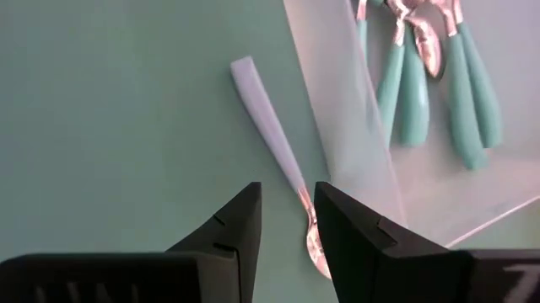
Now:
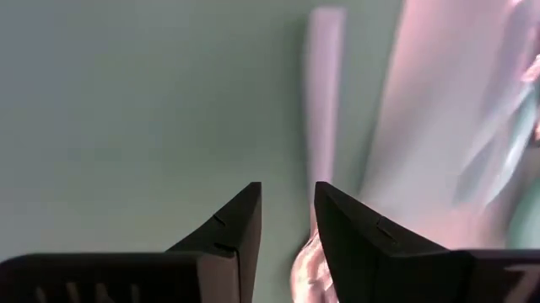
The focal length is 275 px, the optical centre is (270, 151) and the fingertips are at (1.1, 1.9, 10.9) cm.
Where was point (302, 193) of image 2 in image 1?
[292, 195]
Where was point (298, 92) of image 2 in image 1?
[250, 123]
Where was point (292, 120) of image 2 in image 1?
[257, 146]
